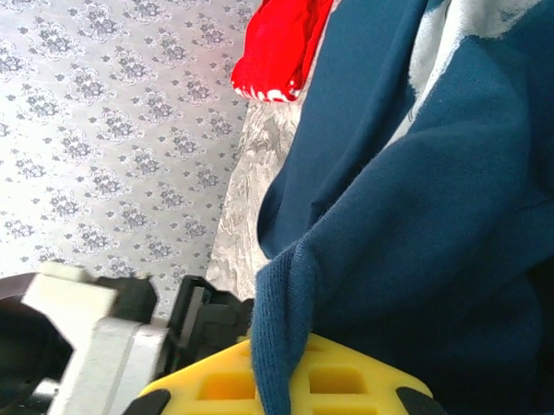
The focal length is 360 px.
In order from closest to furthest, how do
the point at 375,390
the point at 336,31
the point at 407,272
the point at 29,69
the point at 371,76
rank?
the point at 375,390, the point at 407,272, the point at 371,76, the point at 336,31, the point at 29,69

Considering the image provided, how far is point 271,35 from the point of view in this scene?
0.542m

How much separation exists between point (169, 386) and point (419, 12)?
0.303 metres

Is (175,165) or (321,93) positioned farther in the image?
(175,165)

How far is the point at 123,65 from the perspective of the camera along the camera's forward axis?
2.232 ft

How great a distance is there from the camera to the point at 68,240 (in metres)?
0.700

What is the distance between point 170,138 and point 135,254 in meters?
0.254

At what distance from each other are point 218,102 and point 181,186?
195 mm

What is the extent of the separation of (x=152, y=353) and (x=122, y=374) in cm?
1.0

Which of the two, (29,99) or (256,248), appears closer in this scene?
(256,248)

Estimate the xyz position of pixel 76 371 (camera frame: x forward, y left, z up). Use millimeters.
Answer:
(105, 59, -48)

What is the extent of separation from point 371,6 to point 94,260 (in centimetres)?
66.9

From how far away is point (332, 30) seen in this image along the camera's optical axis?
417mm

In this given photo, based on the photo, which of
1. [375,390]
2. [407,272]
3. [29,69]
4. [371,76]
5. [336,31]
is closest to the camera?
[375,390]

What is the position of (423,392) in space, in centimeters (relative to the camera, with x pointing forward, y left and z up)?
(6.1, -2.5, -3.2)

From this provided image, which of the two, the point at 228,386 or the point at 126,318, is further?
the point at 126,318

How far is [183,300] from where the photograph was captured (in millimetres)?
182

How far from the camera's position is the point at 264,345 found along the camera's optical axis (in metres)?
0.066

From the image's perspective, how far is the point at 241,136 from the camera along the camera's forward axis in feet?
2.356

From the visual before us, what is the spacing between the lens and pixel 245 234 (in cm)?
60.4

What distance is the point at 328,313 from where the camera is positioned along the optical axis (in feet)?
0.325

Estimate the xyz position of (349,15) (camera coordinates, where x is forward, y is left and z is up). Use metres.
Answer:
(0.388, -0.079, 0.208)

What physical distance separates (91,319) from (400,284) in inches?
3.79
